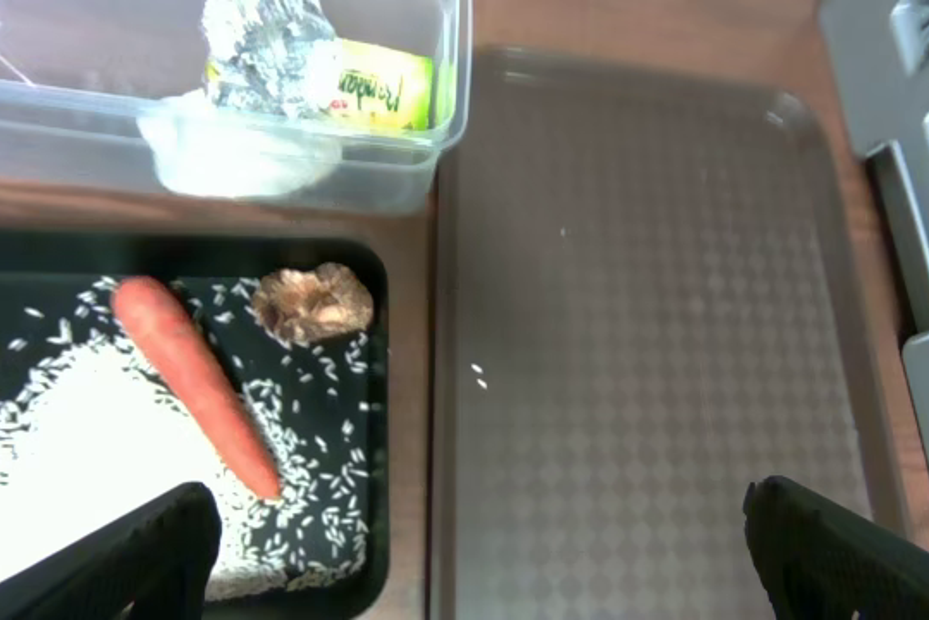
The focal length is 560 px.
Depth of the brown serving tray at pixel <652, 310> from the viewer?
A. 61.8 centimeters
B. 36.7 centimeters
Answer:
B
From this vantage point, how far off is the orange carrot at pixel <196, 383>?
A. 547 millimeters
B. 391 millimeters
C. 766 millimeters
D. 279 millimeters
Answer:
D
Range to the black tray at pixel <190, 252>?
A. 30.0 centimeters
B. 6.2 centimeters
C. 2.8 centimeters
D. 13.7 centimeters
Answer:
A
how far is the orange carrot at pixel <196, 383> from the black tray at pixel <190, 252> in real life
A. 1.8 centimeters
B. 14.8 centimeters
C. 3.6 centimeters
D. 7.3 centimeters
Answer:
D
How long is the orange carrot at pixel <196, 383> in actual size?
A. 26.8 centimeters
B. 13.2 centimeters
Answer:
B
